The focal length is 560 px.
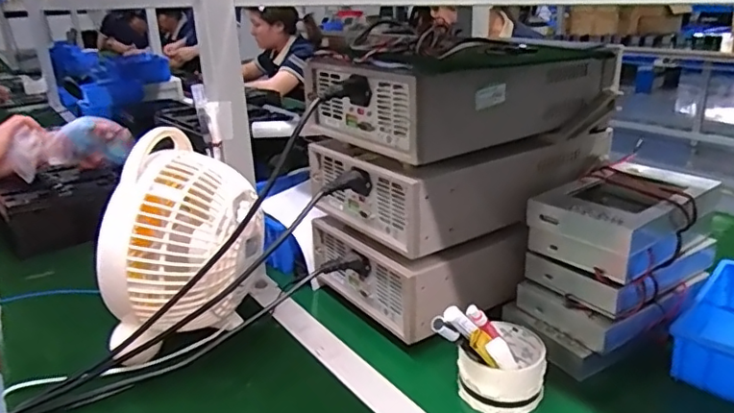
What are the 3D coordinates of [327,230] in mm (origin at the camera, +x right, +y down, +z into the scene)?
(-54, 32, 754)

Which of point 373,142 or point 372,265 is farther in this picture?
point 372,265

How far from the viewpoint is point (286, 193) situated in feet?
2.992

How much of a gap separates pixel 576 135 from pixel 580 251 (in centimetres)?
17.9

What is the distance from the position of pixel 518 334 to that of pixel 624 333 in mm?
116

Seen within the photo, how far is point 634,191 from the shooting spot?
0.643 m

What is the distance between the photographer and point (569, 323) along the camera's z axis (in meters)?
0.621

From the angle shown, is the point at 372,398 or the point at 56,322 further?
the point at 56,322

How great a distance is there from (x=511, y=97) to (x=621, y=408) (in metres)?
0.368

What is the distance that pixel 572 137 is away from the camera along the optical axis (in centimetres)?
68.6

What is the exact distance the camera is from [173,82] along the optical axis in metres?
2.240

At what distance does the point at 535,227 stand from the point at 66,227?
775 mm

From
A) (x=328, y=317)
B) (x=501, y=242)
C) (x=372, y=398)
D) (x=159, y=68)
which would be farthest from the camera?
(x=159, y=68)

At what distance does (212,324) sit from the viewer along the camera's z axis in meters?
0.679

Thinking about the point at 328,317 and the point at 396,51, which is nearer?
the point at 396,51

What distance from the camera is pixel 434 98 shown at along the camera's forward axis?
0.549 m

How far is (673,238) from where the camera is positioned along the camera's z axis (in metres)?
0.602

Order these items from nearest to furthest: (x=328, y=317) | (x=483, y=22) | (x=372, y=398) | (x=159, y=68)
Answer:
(x=372, y=398)
(x=328, y=317)
(x=483, y=22)
(x=159, y=68)

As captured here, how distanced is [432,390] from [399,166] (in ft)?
0.823

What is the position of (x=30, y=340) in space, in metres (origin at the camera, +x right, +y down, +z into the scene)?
(-0.430, 0.171, 0.715)

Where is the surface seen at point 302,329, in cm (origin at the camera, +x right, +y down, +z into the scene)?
(-8.1, 15.4, 70.1)

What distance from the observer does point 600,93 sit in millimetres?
707

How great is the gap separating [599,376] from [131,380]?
522 mm
